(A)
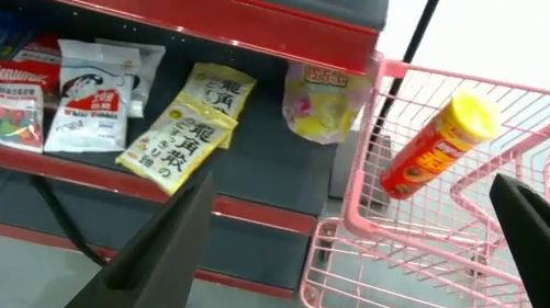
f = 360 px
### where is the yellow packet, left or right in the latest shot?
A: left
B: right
A

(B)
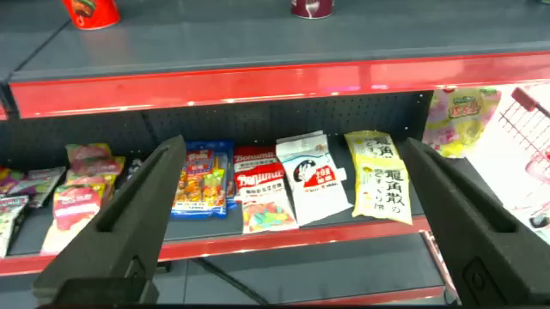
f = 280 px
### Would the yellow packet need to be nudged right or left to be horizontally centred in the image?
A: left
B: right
A

